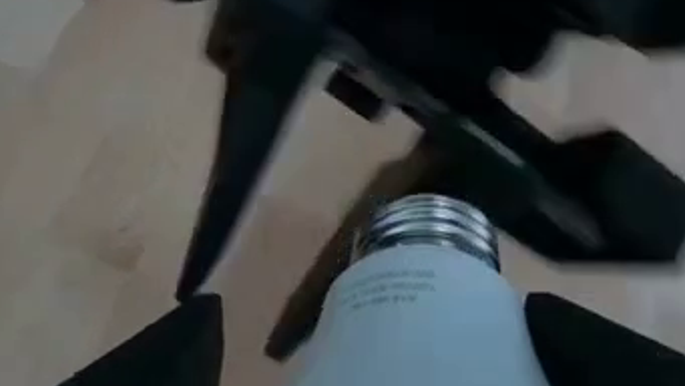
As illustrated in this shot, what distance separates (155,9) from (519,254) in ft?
0.853

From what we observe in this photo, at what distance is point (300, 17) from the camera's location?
155 mm

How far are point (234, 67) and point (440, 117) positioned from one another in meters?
0.057

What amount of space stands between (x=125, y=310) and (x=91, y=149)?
8.5 cm

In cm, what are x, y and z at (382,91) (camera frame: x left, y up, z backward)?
(-1.1, 3.0, -19.2)

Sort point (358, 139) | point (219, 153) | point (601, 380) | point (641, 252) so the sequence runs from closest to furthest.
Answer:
point (601, 380)
point (219, 153)
point (641, 252)
point (358, 139)

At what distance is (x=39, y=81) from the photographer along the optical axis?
32.7 centimetres

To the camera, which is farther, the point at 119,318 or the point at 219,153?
the point at 119,318

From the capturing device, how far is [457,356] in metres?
0.075

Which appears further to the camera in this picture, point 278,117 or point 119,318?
point 119,318

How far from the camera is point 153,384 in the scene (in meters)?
0.072

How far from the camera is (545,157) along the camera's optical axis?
0.628 ft

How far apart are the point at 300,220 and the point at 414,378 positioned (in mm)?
284

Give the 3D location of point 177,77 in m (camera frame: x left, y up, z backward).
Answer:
(0.092, 0.064, -0.359)

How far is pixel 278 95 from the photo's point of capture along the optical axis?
0.507ft

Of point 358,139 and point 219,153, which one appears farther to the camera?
point 358,139

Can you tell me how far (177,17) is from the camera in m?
0.373

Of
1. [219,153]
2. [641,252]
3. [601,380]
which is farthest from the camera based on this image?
[641,252]

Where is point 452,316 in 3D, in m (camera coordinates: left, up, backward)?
(-0.014, -0.016, -0.084)

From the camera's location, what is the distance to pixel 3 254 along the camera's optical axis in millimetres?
289

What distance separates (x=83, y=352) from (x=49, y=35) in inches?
6.66

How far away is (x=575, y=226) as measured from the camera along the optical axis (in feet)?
0.635
